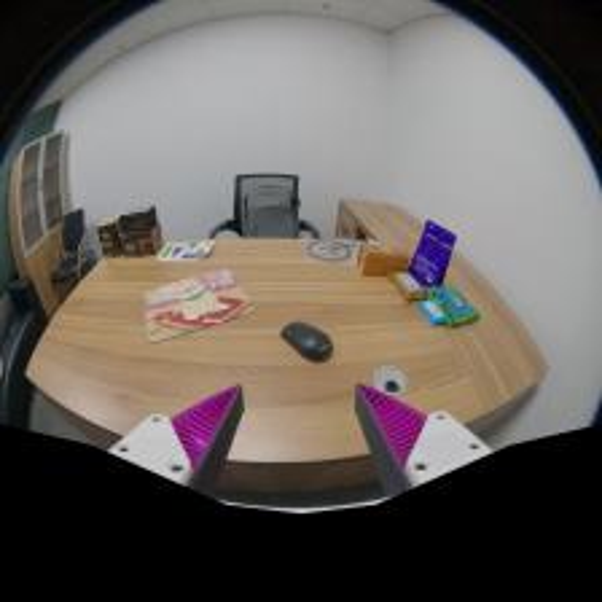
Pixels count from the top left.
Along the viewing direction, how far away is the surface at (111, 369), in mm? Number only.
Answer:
343
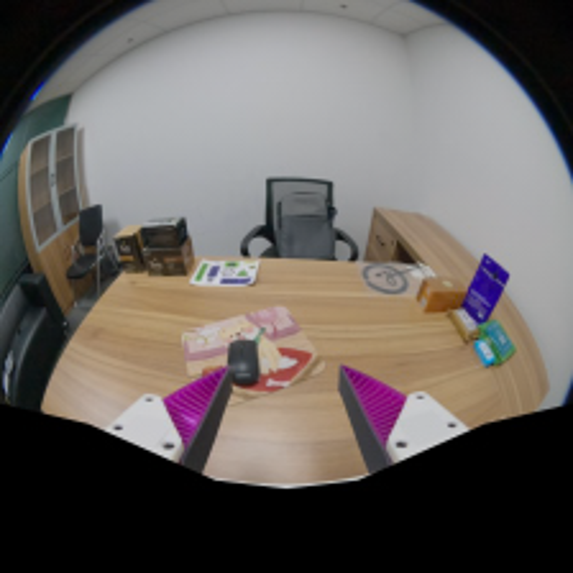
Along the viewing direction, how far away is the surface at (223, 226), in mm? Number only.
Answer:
1835
